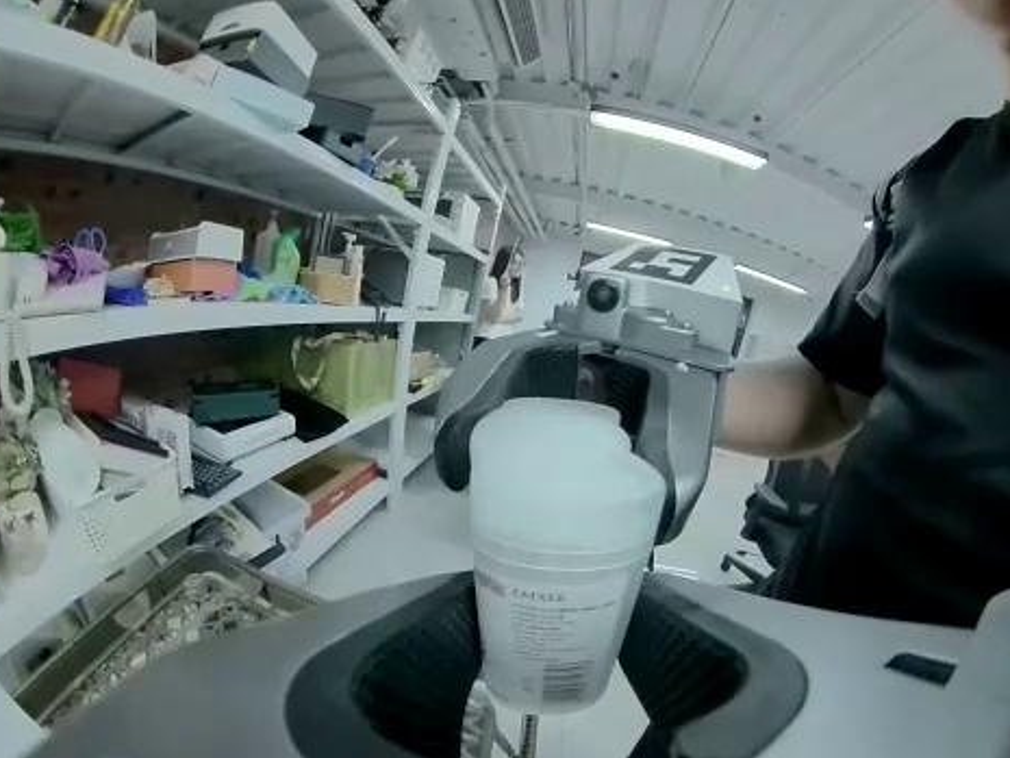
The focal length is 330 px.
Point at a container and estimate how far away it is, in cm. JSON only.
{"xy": [567, 507], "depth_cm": 7.5}
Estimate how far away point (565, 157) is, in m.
2.986
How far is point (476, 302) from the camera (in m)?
2.234
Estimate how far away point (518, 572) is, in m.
0.080
